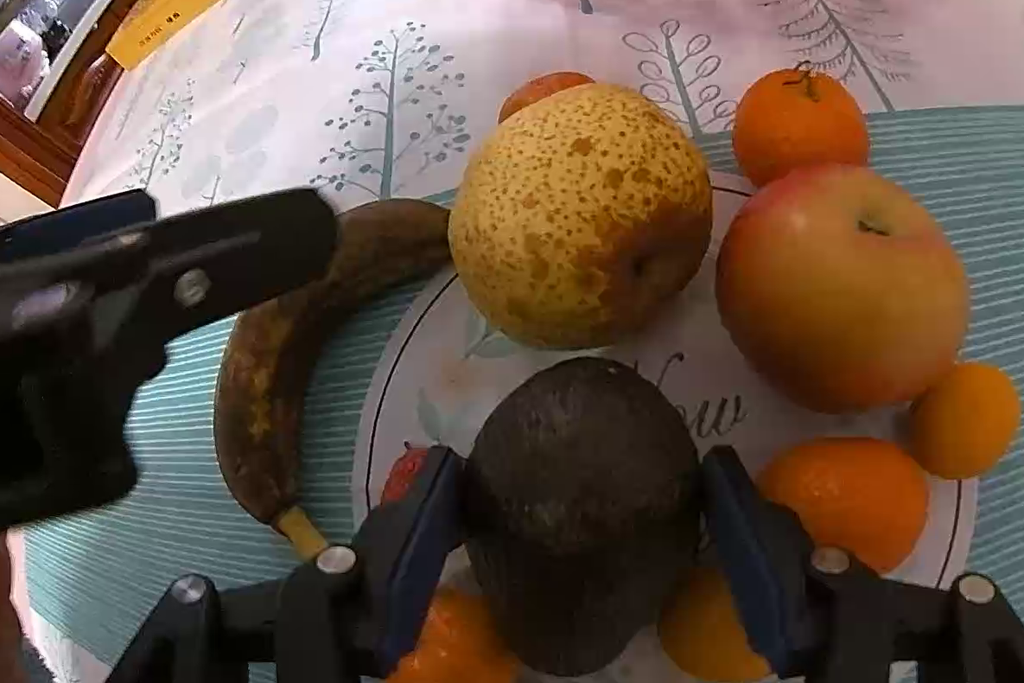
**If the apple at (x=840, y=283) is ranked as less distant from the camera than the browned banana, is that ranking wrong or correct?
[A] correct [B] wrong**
[A]

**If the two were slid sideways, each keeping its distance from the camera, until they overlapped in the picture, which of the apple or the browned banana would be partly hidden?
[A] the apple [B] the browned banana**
[B]

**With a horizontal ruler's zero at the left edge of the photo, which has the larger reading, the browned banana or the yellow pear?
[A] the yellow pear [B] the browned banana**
[A]

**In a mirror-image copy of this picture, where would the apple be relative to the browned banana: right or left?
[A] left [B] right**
[A]

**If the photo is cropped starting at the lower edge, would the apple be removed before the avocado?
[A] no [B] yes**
[A]

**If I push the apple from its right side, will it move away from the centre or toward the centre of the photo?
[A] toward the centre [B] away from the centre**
[A]

